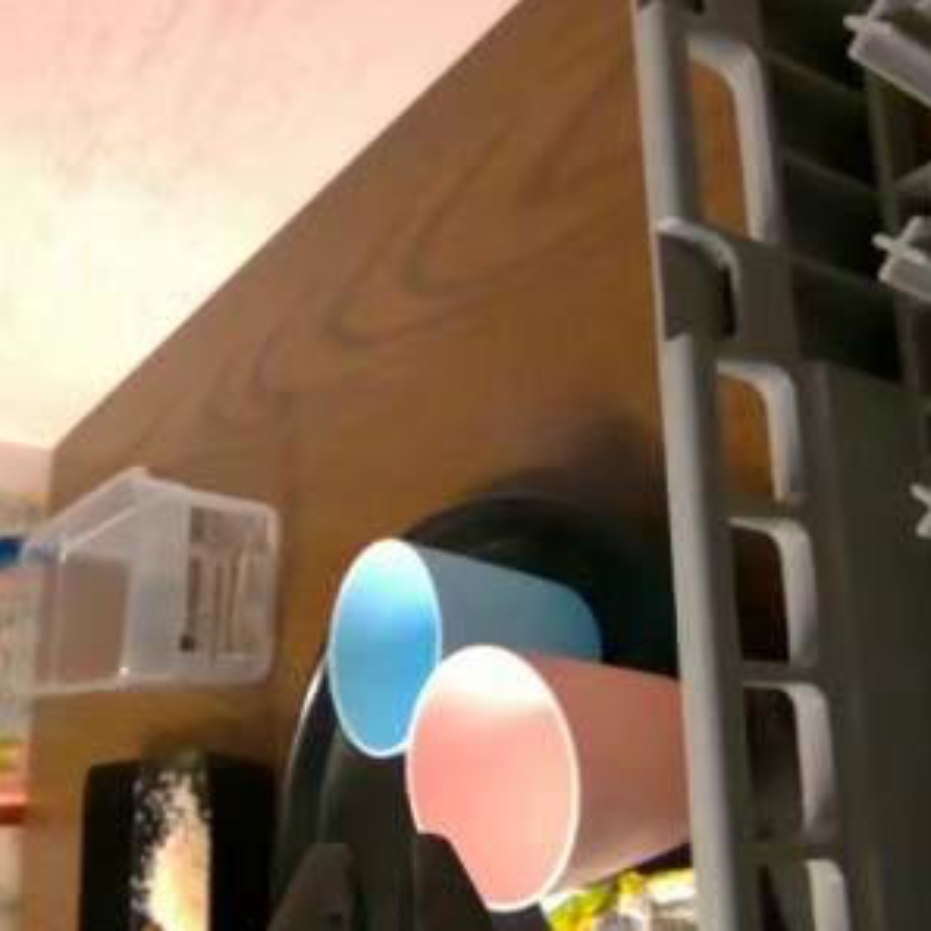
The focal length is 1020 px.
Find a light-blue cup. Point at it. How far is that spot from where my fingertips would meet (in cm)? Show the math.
Where the fingertips would meet: at (380, 922), depth: about 9.5 cm
Light-blue cup: at (459, 600), depth: about 34.2 cm
Ahead = object depth - fingertip depth = 34.2 - 9.5 = 24.7 cm
Right of the fingertips: about 2.6 cm
Down from the fingertips: about -1.8 cm
Distance = sqrt(ahead^2 + right^2 + down^2) = sqrt(24.7^2 + 2.6^2 + (-1.8)^2) = 24.9 cm
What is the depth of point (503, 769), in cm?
34.1
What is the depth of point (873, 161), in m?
0.294
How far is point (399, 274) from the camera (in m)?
0.560
